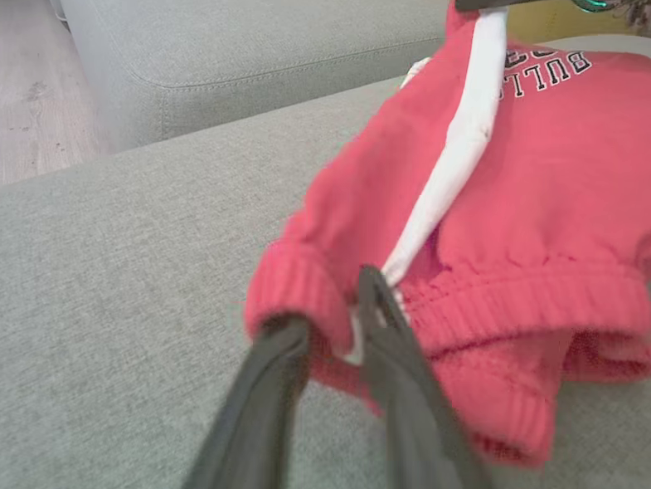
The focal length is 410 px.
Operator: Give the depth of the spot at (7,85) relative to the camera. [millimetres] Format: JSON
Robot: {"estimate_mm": 1185}
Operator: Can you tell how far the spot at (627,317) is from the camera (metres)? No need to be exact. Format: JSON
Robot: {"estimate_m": 0.09}
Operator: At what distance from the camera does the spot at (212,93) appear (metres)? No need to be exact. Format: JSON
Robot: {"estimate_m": 0.45}
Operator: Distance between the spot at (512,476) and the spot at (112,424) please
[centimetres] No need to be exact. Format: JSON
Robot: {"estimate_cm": 13}
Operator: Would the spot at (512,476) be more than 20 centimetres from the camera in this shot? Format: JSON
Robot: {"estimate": false}
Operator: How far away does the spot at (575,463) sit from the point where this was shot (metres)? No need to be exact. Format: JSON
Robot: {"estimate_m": 0.12}
